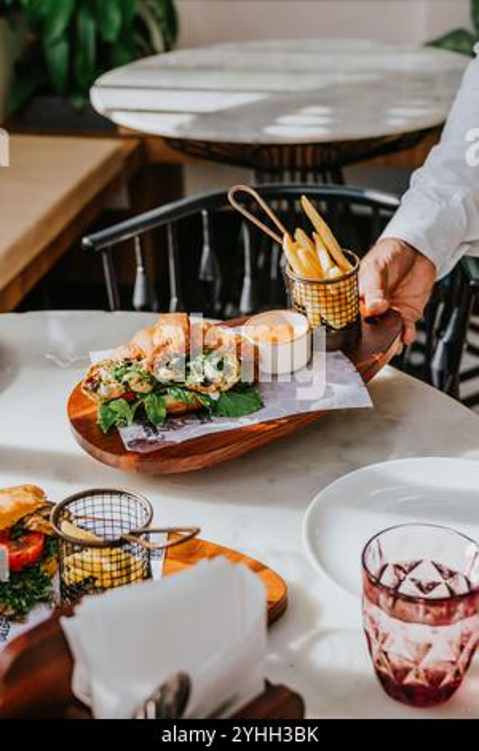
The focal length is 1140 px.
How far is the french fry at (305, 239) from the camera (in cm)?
160.0
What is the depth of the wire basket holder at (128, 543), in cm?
108.6
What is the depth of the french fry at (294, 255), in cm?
158.4
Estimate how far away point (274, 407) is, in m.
1.443
